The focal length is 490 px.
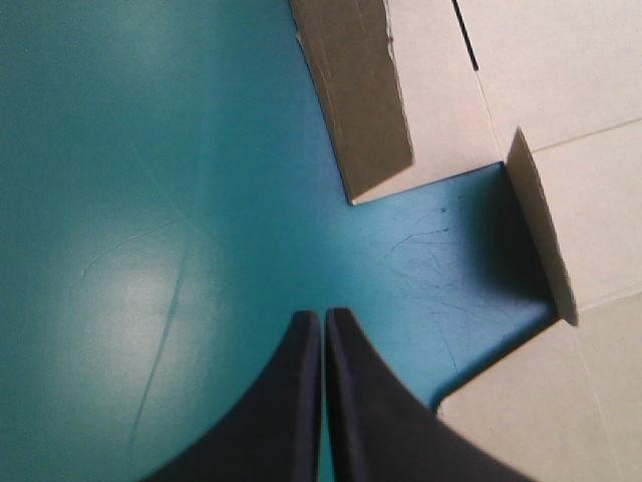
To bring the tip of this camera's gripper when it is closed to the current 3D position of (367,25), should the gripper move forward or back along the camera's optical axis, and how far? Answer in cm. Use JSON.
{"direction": "forward", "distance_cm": 12.0}

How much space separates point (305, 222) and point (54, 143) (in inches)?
7.03

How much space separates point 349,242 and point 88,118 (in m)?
0.195

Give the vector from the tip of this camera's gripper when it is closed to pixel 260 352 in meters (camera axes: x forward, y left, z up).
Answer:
(0.202, 0.038, -0.057)

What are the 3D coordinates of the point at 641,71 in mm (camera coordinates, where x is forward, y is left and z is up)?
(319, -206, 92)

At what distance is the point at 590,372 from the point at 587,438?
0.040m

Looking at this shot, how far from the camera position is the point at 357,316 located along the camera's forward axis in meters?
0.320

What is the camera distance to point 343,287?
322 mm

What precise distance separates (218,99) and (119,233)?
0.111m

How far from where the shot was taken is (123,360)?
1.075ft

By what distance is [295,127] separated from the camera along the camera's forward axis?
332 millimetres

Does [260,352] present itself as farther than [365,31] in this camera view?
Yes

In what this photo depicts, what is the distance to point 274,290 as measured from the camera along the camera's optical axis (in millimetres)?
325

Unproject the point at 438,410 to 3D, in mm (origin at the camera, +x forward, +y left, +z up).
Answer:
(311, -76, -121)

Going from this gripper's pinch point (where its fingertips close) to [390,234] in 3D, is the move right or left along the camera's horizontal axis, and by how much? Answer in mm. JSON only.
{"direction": "right", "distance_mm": 46}

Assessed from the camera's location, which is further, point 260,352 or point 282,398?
point 260,352

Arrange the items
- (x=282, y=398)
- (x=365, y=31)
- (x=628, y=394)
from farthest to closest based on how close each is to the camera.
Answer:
(x=628, y=394) > (x=365, y=31) > (x=282, y=398)

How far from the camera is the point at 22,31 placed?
345 mm

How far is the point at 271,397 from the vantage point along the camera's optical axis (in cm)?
8.0

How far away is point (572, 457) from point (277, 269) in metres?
0.214

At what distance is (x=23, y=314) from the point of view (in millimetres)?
333

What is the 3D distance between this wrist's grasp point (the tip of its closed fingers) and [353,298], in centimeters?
20.4

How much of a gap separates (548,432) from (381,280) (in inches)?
5.33

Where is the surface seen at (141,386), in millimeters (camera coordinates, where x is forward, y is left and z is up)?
(326, 114, -111)

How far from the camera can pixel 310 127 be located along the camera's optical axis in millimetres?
331

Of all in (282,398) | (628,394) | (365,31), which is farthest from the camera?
(628,394)
